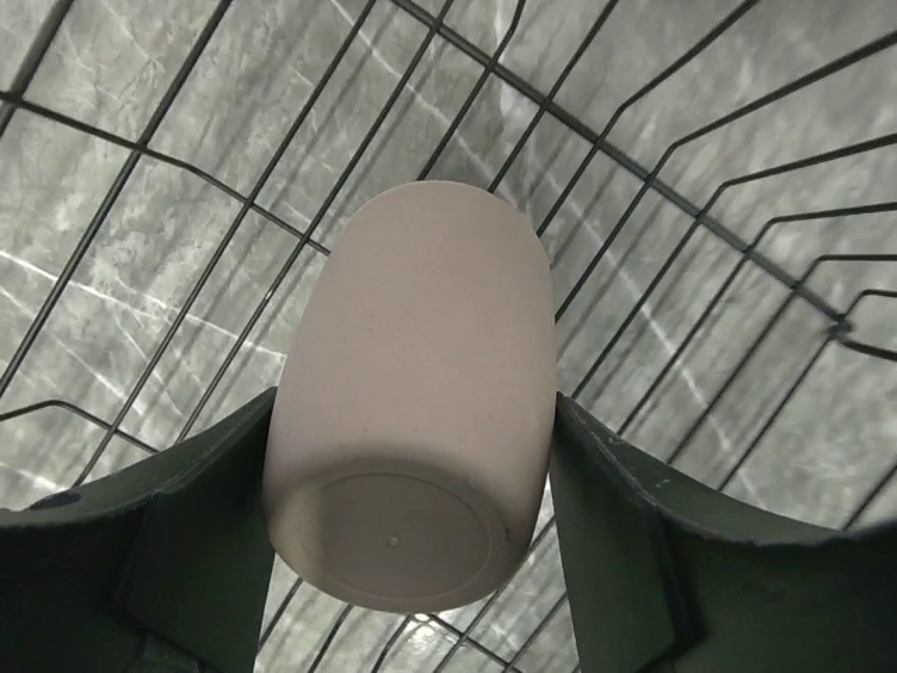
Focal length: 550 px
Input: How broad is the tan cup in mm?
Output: Approx. 60mm.
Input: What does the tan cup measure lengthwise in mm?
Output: Approx. 115mm.
